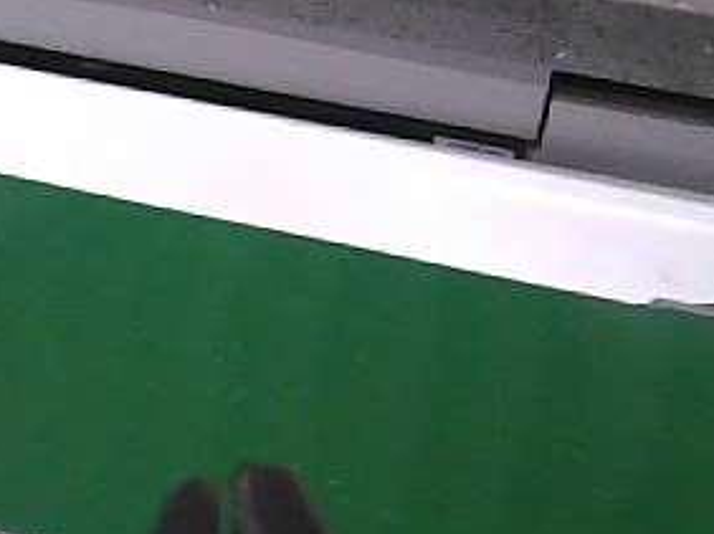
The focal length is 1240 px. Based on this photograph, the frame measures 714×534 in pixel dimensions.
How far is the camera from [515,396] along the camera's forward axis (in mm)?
376

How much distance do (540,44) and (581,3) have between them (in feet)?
0.083

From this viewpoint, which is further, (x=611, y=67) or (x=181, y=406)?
(x=611, y=67)

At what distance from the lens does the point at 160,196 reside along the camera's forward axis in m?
0.555

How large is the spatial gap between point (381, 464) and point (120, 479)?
0.072 metres

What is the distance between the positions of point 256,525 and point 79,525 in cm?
23.1

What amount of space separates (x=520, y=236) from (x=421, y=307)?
16.7 cm

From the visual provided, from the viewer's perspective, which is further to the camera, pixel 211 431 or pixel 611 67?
pixel 611 67

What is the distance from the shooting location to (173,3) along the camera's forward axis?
588 millimetres

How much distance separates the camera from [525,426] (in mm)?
366

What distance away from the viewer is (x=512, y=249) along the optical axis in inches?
21.66

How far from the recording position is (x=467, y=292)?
1.347 ft

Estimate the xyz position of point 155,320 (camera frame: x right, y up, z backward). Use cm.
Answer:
(-6.2, -1.7, -38.3)

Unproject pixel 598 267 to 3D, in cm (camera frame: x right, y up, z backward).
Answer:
(10.2, 0.0, -54.7)

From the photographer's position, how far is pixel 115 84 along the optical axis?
627 millimetres

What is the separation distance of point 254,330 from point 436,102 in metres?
0.249

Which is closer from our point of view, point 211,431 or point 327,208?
point 211,431

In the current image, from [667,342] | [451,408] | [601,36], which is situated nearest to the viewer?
[451,408]

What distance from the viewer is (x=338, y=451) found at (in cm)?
34.9

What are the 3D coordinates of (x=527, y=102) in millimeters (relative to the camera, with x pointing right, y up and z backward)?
(79, 77, -594)

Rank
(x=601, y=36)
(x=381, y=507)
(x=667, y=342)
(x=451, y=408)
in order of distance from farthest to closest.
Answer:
(x=601, y=36) > (x=667, y=342) > (x=451, y=408) > (x=381, y=507)

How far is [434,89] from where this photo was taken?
59.9 cm

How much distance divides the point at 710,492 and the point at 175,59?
35.8 centimetres
